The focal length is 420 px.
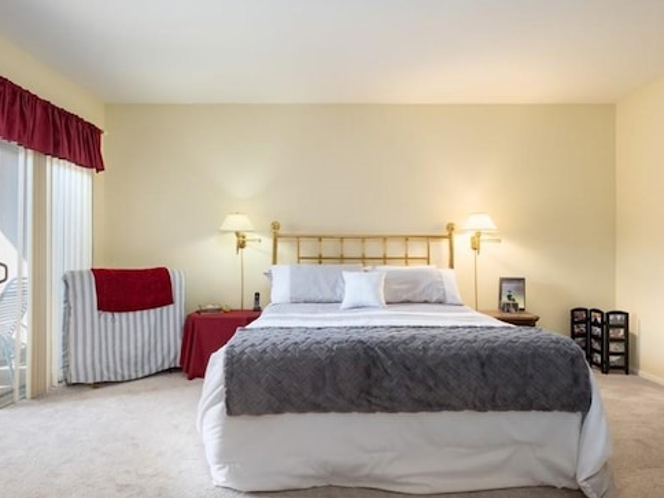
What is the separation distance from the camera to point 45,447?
2290 millimetres

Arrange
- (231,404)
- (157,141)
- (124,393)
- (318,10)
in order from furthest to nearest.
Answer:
(157,141), (124,393), (318,10), (231,404)

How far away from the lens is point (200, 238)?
419cm

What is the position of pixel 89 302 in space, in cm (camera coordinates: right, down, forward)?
(-196, 44, 338)

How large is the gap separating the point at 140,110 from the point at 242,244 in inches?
66.6

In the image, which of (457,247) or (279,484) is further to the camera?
(457,247)

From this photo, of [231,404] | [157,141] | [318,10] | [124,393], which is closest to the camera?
[231,404]

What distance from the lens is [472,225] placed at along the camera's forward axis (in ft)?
13.0

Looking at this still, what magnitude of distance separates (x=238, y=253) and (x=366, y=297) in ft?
5.00

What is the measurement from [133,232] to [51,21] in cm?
197

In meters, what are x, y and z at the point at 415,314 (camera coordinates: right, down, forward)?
(0.56, 0.44, 2.85)

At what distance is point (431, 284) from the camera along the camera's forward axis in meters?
3.62

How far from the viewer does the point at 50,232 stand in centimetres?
333

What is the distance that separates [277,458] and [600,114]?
440cm

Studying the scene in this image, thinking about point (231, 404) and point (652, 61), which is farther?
point (652, 61)

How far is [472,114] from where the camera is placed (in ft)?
13.9

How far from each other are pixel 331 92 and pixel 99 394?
320 centimetres

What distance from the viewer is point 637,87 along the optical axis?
389 cm

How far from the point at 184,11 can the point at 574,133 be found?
3712 millimetres

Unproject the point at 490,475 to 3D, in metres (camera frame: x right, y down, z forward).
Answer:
(0.71, 1.02, 1.90)

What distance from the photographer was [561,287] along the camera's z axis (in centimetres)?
426

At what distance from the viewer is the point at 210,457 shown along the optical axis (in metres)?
1.91

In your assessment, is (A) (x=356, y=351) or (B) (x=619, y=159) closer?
(A) (x=356, y=351)
